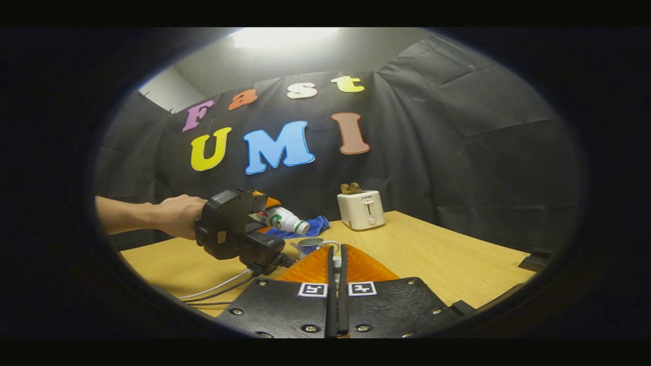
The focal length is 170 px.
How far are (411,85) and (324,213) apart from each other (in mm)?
921

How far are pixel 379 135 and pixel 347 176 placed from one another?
30.1 centimetres

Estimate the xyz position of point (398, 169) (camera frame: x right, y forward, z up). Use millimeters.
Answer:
(347, 725, 102)

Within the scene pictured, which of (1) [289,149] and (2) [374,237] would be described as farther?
(1) [289,149]

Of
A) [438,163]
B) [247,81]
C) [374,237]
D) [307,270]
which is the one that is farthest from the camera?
[247,81]

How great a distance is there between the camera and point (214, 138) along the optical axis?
78.2 centimetres

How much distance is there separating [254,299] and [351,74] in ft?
4.075

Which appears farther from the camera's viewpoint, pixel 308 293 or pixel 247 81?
pixel 247 81

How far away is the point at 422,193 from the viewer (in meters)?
0.628

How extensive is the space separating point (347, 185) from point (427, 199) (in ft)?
1.207

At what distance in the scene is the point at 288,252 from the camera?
43.5 centimetres

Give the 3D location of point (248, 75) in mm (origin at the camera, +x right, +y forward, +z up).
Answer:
(-662, 903, 1069)

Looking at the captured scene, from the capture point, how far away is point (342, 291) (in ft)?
0.217

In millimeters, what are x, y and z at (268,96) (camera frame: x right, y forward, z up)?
(-374, 827, 664)

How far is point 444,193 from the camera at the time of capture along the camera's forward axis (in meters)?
0.526

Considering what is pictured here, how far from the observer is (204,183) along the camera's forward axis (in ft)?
2.451

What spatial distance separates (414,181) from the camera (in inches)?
25.97

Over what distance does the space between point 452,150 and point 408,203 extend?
34.8 centimetres

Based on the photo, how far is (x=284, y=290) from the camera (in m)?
0.063

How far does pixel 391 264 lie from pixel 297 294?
272 millimetres

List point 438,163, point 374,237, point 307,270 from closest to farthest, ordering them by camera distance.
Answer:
point 307,270 < point 374,237 < point 438,163

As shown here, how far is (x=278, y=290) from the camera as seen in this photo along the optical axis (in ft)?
0.205

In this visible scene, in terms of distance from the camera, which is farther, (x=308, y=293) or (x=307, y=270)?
(x=307, y=270)
